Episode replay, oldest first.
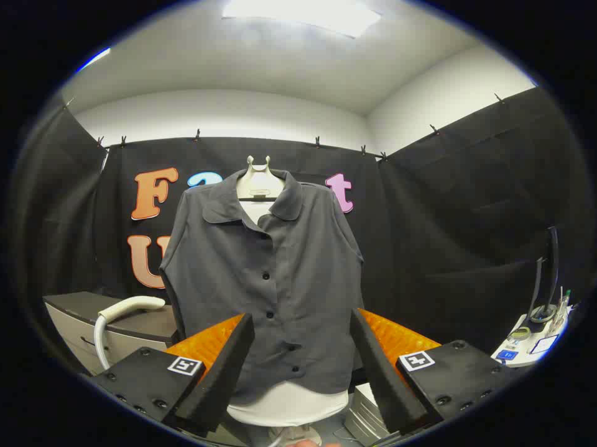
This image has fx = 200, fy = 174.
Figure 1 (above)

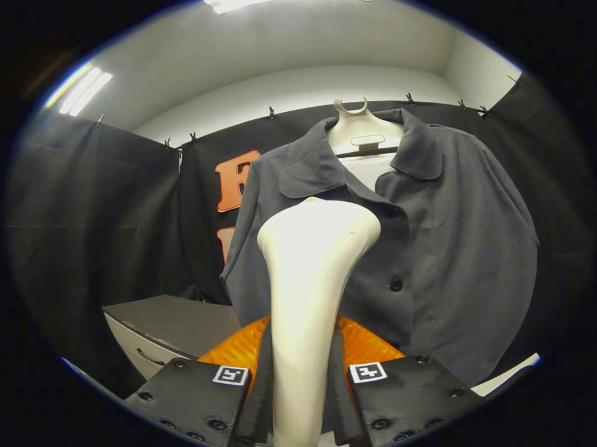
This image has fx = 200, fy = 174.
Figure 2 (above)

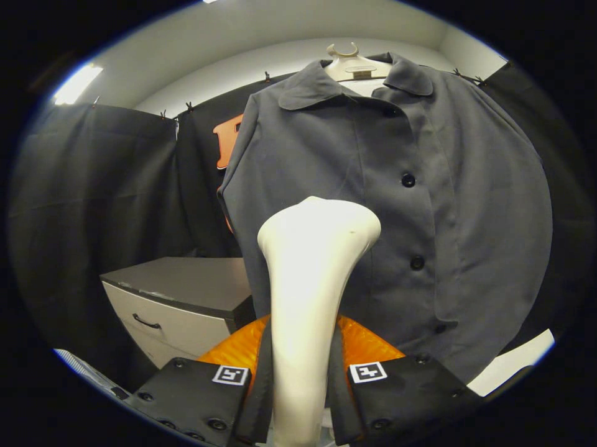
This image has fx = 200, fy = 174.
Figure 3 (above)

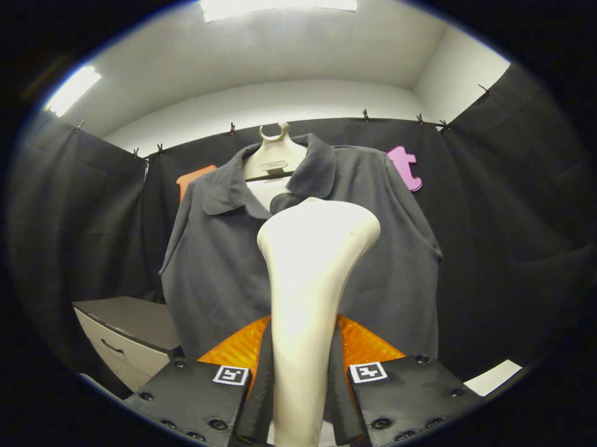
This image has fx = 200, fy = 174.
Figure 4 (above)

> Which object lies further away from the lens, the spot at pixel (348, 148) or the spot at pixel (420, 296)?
spot at pixel (348, 148)
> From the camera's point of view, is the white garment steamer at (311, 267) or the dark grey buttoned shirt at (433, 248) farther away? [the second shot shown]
dark grey buttoned shirt
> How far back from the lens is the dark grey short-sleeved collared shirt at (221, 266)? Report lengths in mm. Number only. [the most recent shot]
297
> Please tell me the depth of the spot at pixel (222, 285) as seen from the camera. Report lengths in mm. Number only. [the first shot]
380
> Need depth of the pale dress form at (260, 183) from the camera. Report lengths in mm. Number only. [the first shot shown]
498
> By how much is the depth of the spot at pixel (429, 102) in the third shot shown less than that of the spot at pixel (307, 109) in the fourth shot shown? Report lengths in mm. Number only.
1134
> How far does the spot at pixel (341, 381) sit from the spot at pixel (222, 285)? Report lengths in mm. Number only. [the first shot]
397
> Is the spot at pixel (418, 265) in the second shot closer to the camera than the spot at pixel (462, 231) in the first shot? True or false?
true
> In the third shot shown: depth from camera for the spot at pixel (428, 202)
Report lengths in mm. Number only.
176
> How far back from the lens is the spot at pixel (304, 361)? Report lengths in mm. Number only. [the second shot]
80
